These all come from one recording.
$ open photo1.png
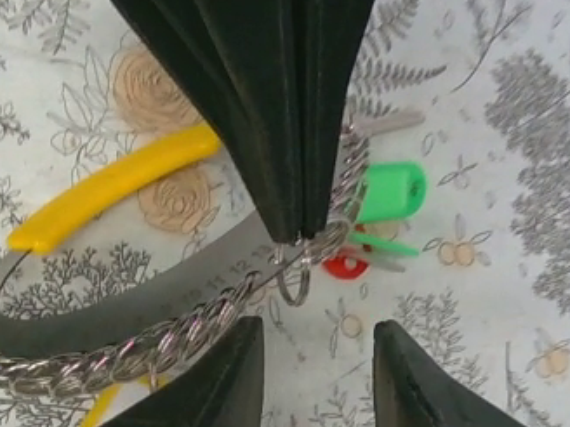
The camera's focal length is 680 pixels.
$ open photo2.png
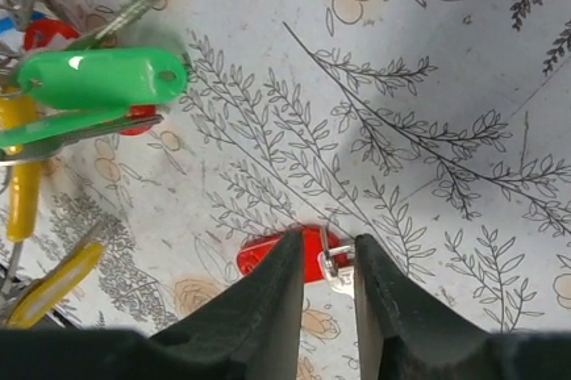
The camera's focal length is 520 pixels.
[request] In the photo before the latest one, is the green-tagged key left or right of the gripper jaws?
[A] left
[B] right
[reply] B
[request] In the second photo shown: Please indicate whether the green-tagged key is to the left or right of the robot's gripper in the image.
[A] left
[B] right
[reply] A
